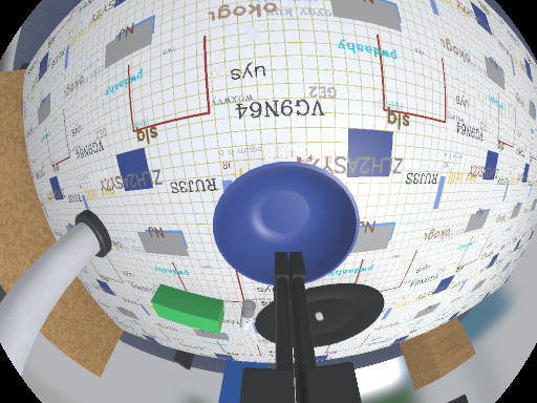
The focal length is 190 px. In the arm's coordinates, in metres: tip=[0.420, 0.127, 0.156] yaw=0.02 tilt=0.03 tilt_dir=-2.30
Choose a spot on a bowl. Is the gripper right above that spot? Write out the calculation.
Bowl: at (285, 219)
Where the gripper would land: (284, 205)
Error right in the image ≈ 0.003 m
Error up in the image ≈ -0.017 m
Image right, in the arm's axes = (cos(yaw), sin(yaw)) = (cos(0.02), sin(0.02)) = (1.000, 0.020)
Image up, in the arm's axes = (-sin(yaw), cos(yaw)) = (-0.020, 1.000)
Move = error right × image right + error up × image up = 0.003 × (1.000, 0.020) + (-0.017) × (-0.020, 1.000) = (0.003, -0.017) m
Target = tip + move = (0.420, 0.127) + (0.003, -0.017) = (0.423, 0.110) m
Distance to move = √(0.003² + (-0.017)²) = 0.017 m
Lined up (within 0.02 m)? 0.017 < 0.02, so yes
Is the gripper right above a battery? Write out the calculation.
Battery: at (248, 314)
Where the gripper would land: (284, 205)
Error right in the image ≈ -0.045 m
Error up in the image ≈ -0.178 m
Image right, in the arm's axes = (cos(yaw), sin(yaw)) = (cos(0.02), sin(0.02)) = (1.000, 0.020)
Image up, in the arm's axes = (-sin(yaw), cos(yaw)) = (-0.020, 1.000)
Move = error right × image right + error up × image up = -0.045 × (1.000, 0.020) + (-0.178) × (-0.020, 1.000) = (-0.041, -0.179) m
Target = tip + move = (0.420, 0.127) + (-0.041, -0.179) = (0.379, -0.052) m
Distance to move = √((-0.041)² + (-0.179)²) = 0.184 m
Lined up (within 0.02 m)? 0.184 ≥ 0.02, so no
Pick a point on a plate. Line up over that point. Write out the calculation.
Plate: at (336, 310)
Where the gripper would land: (284, 205)
Error right in the image ≈ 0.100 m
Error up in the image ≈ -0.193 m
Image right, in the arm's axes = (cos(yaw), sin(yaw)) = (cos(0.02), sin(0.02)) = (1.000, 0.020)
Image up, in the arm's axes = (-sin(yaw), cos(yaw)) = (-0.020, 1.000)
Move = error right × image right + error up × image up = 0.100 × (1.000, 0.020) + (-0.193) × (-0.020, 1.000) = (0.104, -0.191) m
Target = tip + move = (0.420, 0.127) + (0.104, -0.191) = (0.524, -0.064) m
Distance to move = √(0.104² + (-0.191)²) = 0.217 m
Already lined up (within 0.02 m)? 0.217 ≥ 0.02, so no
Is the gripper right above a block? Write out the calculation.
Block: at (189, 309)
Where the gripper would land: (284, 205)
Error right in the image ≈ -0.134 m
Error up in the image ≈ -0.169 m
Image right, in the arm's axes = (cos(yaw), sin(yaw)) = (cos(0.02), sin(0.02)) = (1.000, 0.020)
Image up, in the arm's axes = (-sin(yaw), cos(yaw)) = (-0.020, 1.000)
Move = error right × image right + error up × image up = -0.134 × (1.000, 0.020) + (-0.169) × (-0.020, 1.000) = (-0.131, -0.172) m
Target = tip + move = (0.420, 0.127) + (-0.131, -0.172) = (0.289, -0.045) m
Distance to move = √((-0.131)² + (-0.172)²) = 0.216 m
Lined up (within 0.02 m)? 0.216 ≥ 0.02, so no
